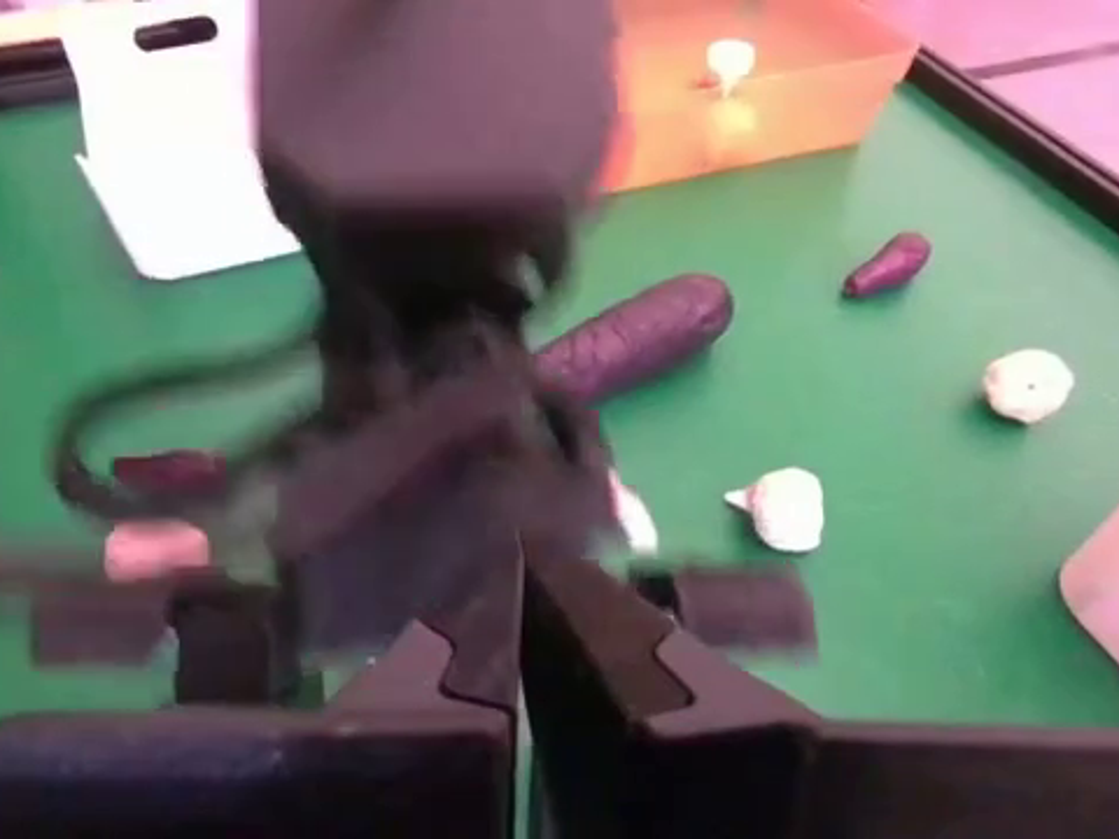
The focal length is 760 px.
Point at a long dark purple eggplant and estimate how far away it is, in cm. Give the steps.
Pixel: (660, 327)
Opposite edges: (620, 303), (656, 376)
Span in the image = sqrt((656 - 620)^2 + (376 - 303)^2) = 81 px
Real span ≈ 4.0 cm
Distance from the camera = focal length * real span / span in the image = 760 * 4.0 / 81 = 37.5 cm
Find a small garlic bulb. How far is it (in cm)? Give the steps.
Pixel: (779, 499)
Opposite edges: (764, 474), (803, 551)
Span in the image = sqrt((803 - 764)^2 + (551 - 474)^2) = 86 px
Real span ≈ 3.7 cm
Distance from the camera = focal length * real span / span in the image = 760 * 3.7 / 86 = 32.7 cm
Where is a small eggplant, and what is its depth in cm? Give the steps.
Pixel: (898, 264)
Opposite edges: (856, 297), (924, 240)
Span in the image = sqrt((924 - 856)^2 + (297 - 240)^2) = 89 px
Real span ≈ 5.0 cm
Distance from the camera = focal length * real span / span in the image = 760 * 5.0 / 89 = 42.7 cm
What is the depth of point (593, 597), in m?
0.08
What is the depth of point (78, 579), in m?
0.17
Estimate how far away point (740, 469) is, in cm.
35.9
